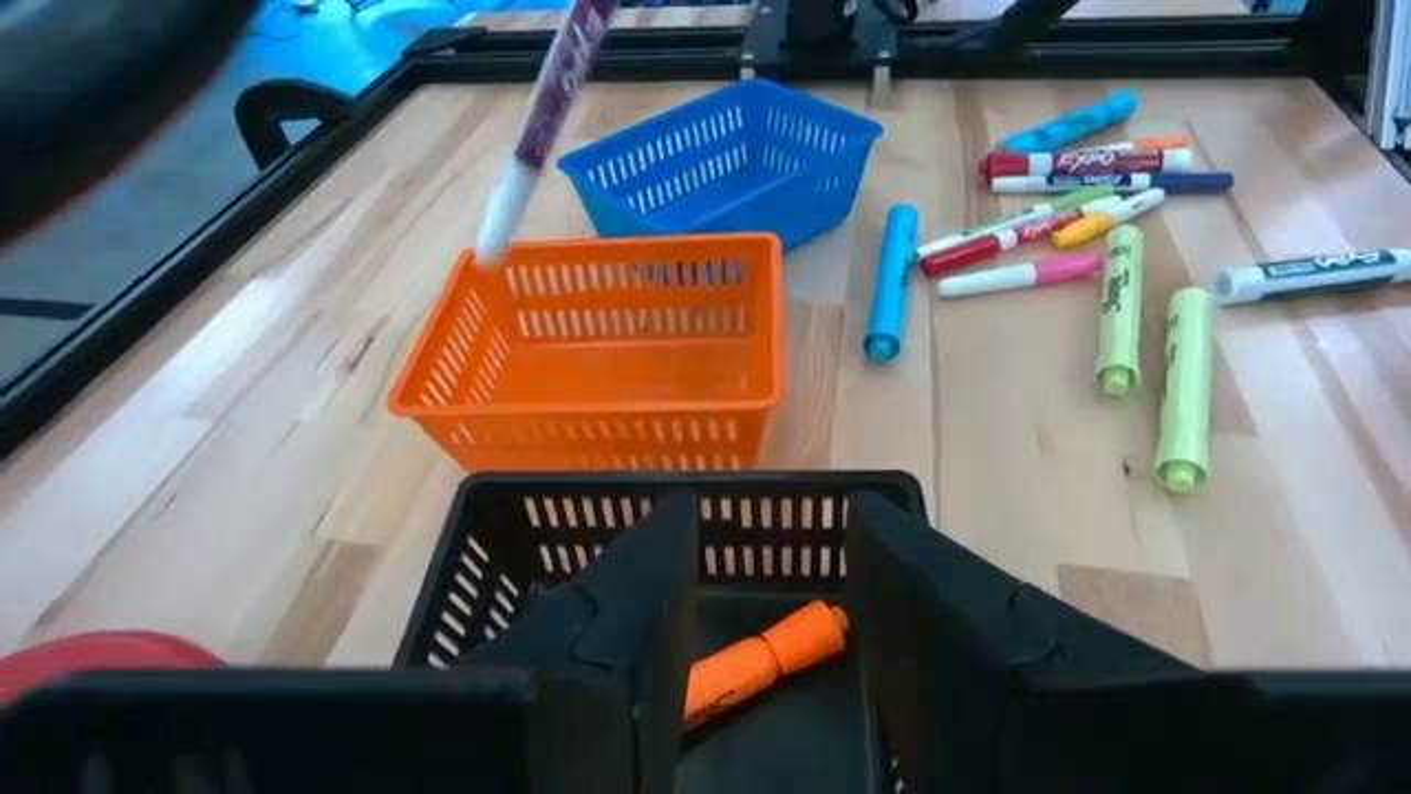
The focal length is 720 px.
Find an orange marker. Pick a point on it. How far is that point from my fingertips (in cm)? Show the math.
Where the fingertips would meet: pixel (776, 529), depth ≈ 11.0 cm
Orange marker: pixel (759, 658), depth ≈ 23.0 cm
Ahead = object depth - fingertip depth = 23.0 - 11.0 = 12.0 cm
Right of the fingertips ≈ 0.6 cm
Down from the fingertips ≈ 6.3 cm
Straight-line distance = sqrt(ahead^2 + right^2 + down^2) = sqrt(12.0^2 + 0.6^2 + 6.3^2) = 13.6 cm
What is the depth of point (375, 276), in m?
0.435
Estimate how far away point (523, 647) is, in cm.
6.1
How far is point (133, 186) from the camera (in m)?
2.483
